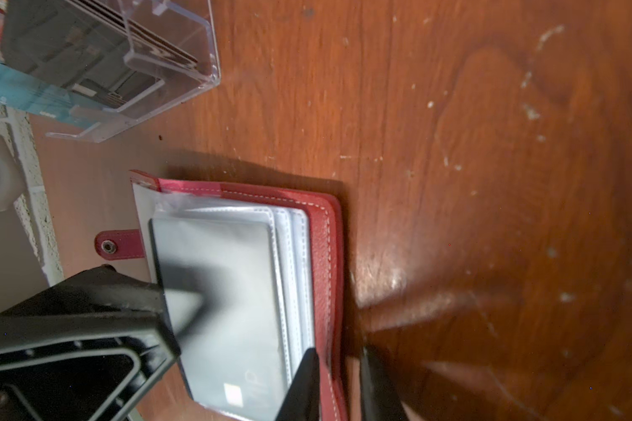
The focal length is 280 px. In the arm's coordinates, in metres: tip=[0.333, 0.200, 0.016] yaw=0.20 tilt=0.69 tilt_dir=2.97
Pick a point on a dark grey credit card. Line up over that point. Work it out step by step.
Dark grey credit card: pixel (233, 278)
Spot straight below the gripper: (351, 348)
Offset right in the picture ≈ -0.041 m
Offset up in the picture ≈ 0.021 m
Picture right, in the arm's axes = (cos(yaw), sin(yaw)) = (cos(0.20), sin(0.20)) = (0.980, 0.199)
Picture up, in the arm's axes = (-sin(yaw), cos(yaw)) = (-0.199, 0.980)
Move = offset right * picture right + offset up * picture up = -0.041 * (0.980, 0.199) + 0.021 * (-0.199, 0.980) = (-0.044, 0.012) m
Goal = tip + move = (0.333, 0.200) + (-0.044, 0.012) = (0.289, 0.212) m
Distance to move = sqrt((-0.044)^2 + 0.012^2) = 0.046 m
Lined up already (within 0.02 m)? 0.046 >= 0.02, so no
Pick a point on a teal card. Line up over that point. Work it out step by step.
Teal card: pixel (27, 95)
Spot straight below the gripper: (351, 348)
Offset right in the picture ≈ -0.220 m
Offset up in the picture ≈ 0.091 m
Picture right, in the arm's axes = (cos(yaw), sin(yaw)) = (cos(0.20), sin(0.20)) = (0.980, 0.199)
Picture up, in the arm's axes = (-sin(yaw), cos(yaw)) = (-0.199, 0.980)
Move = offset right * picture right + offset up * picture up = -0.220 * (0.980, 0.199) + 0.091 * (-0.199, 0.980) = (-0.234, 0.045) m
Goal = tip + move = (0.333, 0.200) + (-0.234, 0.045) = (0.099, 0.245) m
Distance to move = sqrt((-0.234)^2 + 0.045^2) = 0.238 m
Lined up already (within 0.02 m)? 0.238 >= 0.02, so no
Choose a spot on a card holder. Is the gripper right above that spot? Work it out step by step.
Card holder: pixel (323, 236)
Spot straight below the gripper: (351, 348)
Offset right in the picture ≈ -0.007 m
Offset up in the picture ≈ 0.039 m
Picture right, in the arm's axes = (cos(yaw), sin(yaw)) = (cos(0.20), sin(0.20)) = (0.980, 0.199)
Picture up, in the arm's axes = (-sin(yaw), cos(yaw)) = (-0.199, 0.980)
Move = offset right * picture right + offset up * picture up = -0.007 * (0.980, 0.199) + 0.039 * (-0.199, 0.980) = (-0.015, 0.037) m
Goal = tip + move = (0.333, 0.200) + (-0.015, 0.037) = (0.318, 0.237) m
Distance to move = sqrt((-0.015)^2 + 0.037^2) = 0.040 m
Lined up (within 0.02 m)? 0.040 >= 0.02, so no
